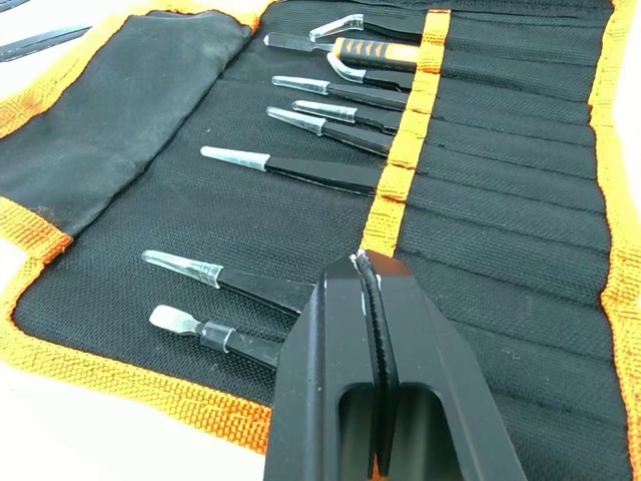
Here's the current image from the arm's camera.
[request] What's the depth to the orange strap at column 401, row 161 in centimeters? Round it. Tell me briefly.
[reply] Depth: 14 cm.
[request] Pixel column 120, row 58 vs pixel column 19, row 188, which is nearer the lens? Answer in a sentence.
[reply] Pixel column 19, row 188 is closest.
[request] What's the camera depth reading for pixel column 475, row 33 in centimeters? Round it. Tell me briefly.
[reply] Roughly 18 cm.
[request] please estimate depth for pixel column 531, row 218
In centimeters, please. Round it. Answer in a sentence.
[reply] I'd estimate 12 cm.
